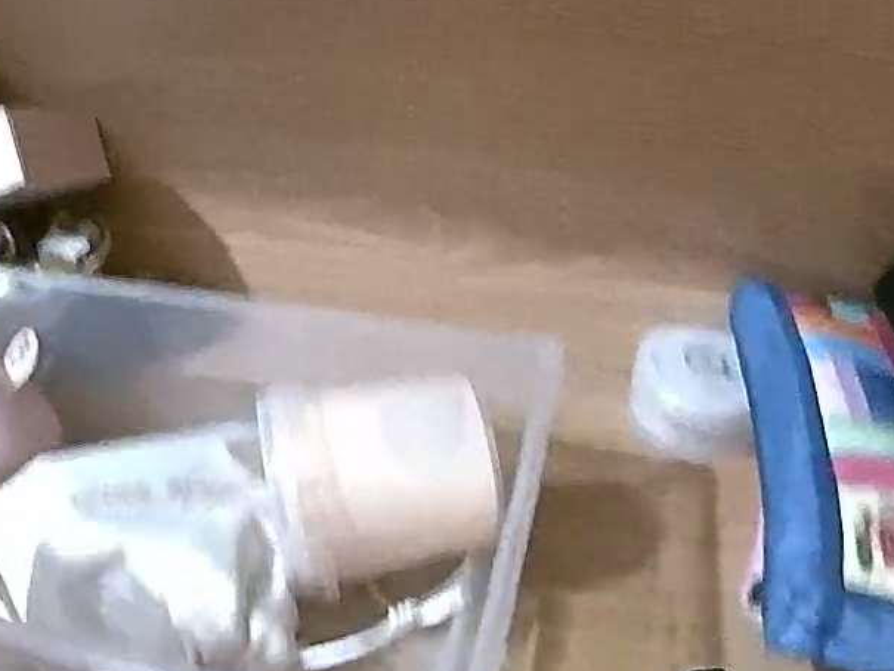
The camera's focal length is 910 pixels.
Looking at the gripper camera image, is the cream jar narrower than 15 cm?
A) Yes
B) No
A
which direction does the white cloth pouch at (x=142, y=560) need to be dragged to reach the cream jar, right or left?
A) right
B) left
A
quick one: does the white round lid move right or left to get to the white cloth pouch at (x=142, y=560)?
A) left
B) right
A
